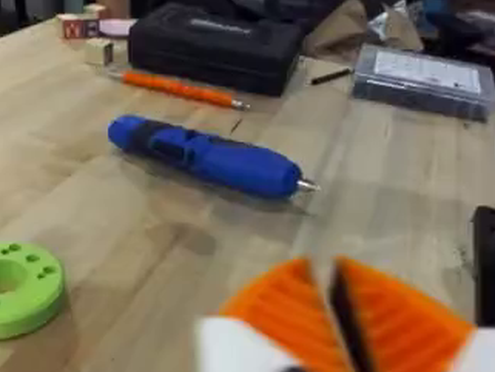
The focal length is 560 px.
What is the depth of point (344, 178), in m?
0.61
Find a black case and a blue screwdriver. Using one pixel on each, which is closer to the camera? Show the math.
Black case: pixel (236, 54), depth ~ 75.6 cm
Blue screwdriver: pixel (233, 164), depth ~ 53.5 cm
Comparison: 53.5 < 75.6
Closer to the camera: blue screwdriver
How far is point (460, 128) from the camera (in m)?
0.76
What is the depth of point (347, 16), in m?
1.09
